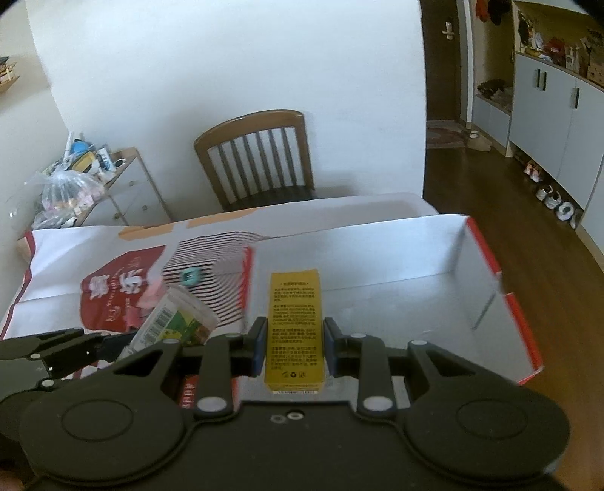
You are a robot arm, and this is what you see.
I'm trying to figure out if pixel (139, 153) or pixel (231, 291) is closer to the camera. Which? pixel (231, 291)
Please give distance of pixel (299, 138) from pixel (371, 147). 32.2 centimetres
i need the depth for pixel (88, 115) 90.5 centimetres
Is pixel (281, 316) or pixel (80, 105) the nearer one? pixel (281, 316)
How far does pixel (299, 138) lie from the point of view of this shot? 104.5 centimetres
